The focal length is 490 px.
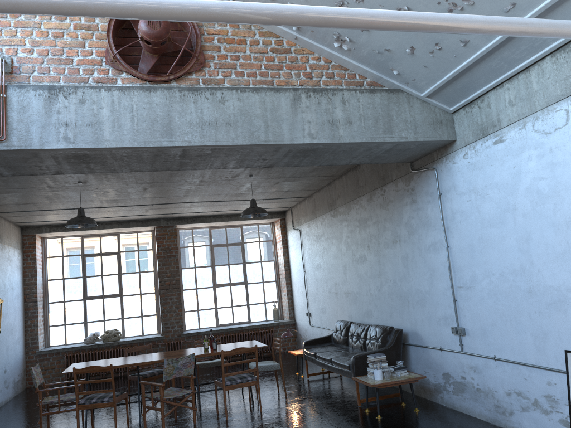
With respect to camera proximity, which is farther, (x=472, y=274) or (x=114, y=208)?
(x=114, y=208)

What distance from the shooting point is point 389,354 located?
7.39 m

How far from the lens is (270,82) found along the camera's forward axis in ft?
18.9

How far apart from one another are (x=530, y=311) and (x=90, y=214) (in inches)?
377

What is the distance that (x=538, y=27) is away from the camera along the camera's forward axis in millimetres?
2622

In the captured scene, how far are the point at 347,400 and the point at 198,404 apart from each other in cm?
254

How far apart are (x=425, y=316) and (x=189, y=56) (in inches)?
188

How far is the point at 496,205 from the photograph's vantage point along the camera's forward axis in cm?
554

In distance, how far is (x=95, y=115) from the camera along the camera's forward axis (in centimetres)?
509

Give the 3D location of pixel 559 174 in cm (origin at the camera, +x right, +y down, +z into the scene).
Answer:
(259, -37, 467)

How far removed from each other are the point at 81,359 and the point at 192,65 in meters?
9.25

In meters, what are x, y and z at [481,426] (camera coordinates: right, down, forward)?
(2.28, 2.48, 5.76)

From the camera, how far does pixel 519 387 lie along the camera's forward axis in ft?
17.5

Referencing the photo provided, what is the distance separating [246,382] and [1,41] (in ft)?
17.7

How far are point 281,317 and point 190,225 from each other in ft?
12.3

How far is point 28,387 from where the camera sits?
11.9 m

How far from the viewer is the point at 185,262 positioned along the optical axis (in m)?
14.0

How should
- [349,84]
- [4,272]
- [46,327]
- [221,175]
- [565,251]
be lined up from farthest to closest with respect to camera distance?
[46,327] > [4,272] > [221,175] > [349,84] > [565,251]

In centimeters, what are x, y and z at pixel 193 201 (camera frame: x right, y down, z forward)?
(-207, -28, 1117)

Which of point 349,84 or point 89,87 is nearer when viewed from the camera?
point 89,87

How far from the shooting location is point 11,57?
507cm

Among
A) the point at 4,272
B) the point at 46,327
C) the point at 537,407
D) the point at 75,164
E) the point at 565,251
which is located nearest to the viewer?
the point at 565,251

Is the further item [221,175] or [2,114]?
[221,175]
